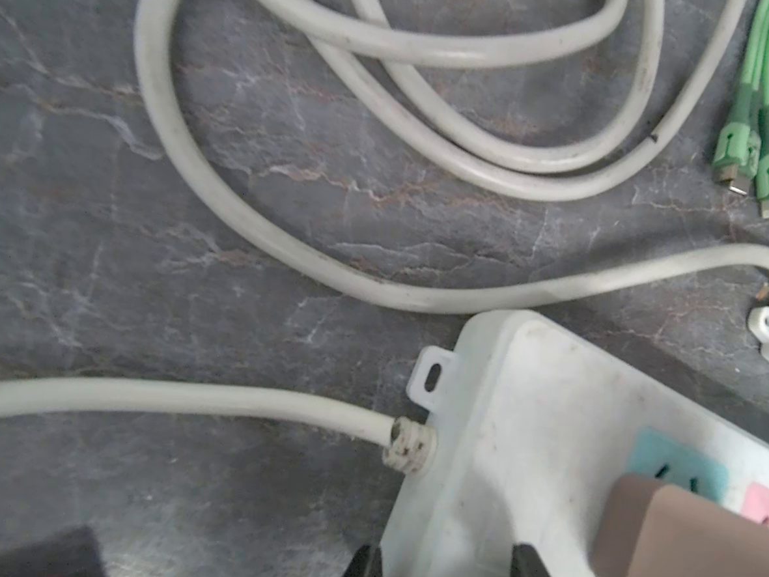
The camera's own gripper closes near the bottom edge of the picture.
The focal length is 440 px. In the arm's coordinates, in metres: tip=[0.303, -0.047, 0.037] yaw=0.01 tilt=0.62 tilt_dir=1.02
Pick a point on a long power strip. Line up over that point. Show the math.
Long power strip: pixel (547, 417)
Where the gripper would land: (439, 572)
Error right in the image ≈ 0.025 m
Error up in the image ≈ 0.031 m
Image right, in the arm's axes = (cos(yaw), sin(yaw)) = (cos(0.01), sin(0.01)) = (1.000, 0.010)
Image up, in the arm's axes = (-sin(yaw), cos(yaw)) = (-0.010, 1.000)
Move = error right × image right + error up × image up = 0.025 × (1.000, 0.010) + 0.031 × (-0.010, 1.000) = (0.025, 0.031) m
New position = tip + move = (0.303, -0.047) + (0.025, 0.031) = (0.328, -0.016) m
Distance to move = √(0.025² + 0.031²) = 0.040 m
Lined up before the move (within 0.02 m)? 0.040 ≥ 0.02, so no
